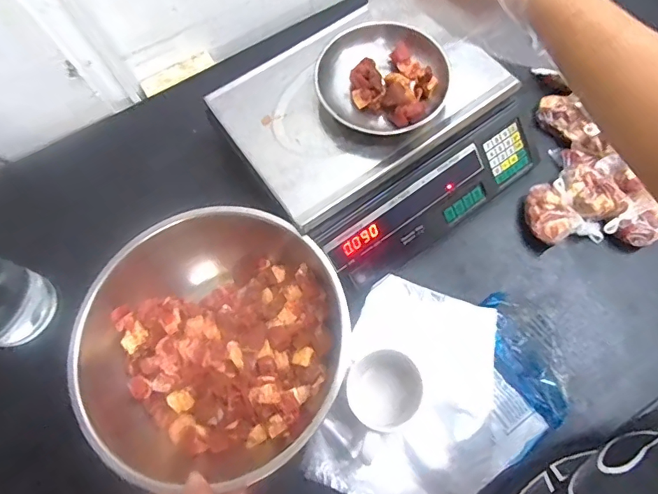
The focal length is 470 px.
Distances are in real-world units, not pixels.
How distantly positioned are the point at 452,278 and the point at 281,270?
0.715 feet

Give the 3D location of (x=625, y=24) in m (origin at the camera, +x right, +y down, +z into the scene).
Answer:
(0.206, -0.154, 0.305)

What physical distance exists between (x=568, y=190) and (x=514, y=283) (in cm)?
14.0

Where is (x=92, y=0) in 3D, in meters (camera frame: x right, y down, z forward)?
(-0.310, -0.324, 0.614)

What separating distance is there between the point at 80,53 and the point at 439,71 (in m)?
0.50

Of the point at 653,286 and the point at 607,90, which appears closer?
the point at 607,90

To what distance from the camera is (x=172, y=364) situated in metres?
0.57

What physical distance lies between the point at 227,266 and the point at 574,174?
18.53 inches

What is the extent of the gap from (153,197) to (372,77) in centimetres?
36.2

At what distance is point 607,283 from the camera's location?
1.928 ft

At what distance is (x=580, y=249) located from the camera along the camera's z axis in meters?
0.60

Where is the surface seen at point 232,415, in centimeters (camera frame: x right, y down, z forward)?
(-10.7, 18.7, 55.0)

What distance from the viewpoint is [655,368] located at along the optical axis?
1.819 ft

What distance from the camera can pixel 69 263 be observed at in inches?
25.32

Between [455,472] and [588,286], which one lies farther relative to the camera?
[588,286]

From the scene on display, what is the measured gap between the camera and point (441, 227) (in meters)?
0.60

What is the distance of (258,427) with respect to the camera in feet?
1.79

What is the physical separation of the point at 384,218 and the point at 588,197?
0.859 ft

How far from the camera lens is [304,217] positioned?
21.19 inches

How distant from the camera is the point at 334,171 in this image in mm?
553

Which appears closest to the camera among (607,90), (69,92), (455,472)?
(607,90)

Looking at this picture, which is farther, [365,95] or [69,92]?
[69,92]

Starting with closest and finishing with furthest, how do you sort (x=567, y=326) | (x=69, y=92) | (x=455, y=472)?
(x=455, y=472) < (x=567, y=326) < (x=69, y=92)
